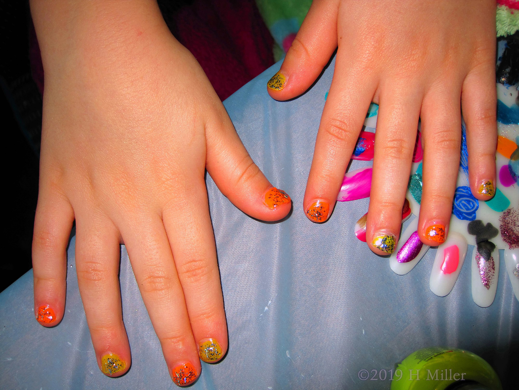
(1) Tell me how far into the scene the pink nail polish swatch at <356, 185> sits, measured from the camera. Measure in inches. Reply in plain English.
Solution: The estimated depth of the pink nail polish swatch at <356, 185> from the camera is 5in.
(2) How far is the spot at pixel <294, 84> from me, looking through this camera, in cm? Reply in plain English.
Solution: The spot at pixel <294, 84> has a depth from the camera of 13cm.
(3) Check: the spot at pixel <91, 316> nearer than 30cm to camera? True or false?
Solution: True.
